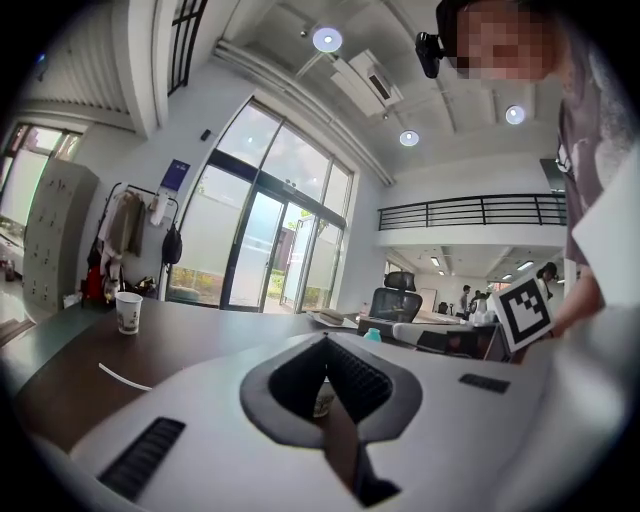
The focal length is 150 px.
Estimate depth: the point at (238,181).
~2.38 m.
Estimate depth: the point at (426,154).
~3.72 m.
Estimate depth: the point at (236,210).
~2.40 m.
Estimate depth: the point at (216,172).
~2.11 m.
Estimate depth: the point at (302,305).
~3.32 m.
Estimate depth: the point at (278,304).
~3.33 m.
